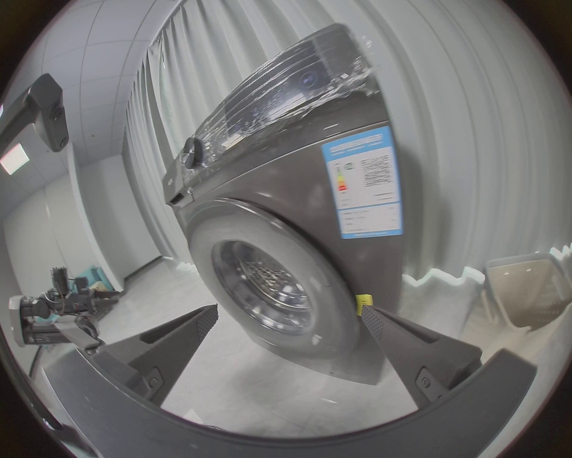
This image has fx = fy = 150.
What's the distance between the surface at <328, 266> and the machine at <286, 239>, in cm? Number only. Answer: 7.3
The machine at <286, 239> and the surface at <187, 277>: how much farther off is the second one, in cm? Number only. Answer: 149.0
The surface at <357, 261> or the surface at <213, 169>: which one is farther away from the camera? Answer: surface at <213, 169>
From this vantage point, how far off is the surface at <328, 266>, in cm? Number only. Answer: 21.2
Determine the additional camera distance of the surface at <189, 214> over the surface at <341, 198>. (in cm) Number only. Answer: 21.0
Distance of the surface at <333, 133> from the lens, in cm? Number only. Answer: 13.3
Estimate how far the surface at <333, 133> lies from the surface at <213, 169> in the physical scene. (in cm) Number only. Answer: 19.8
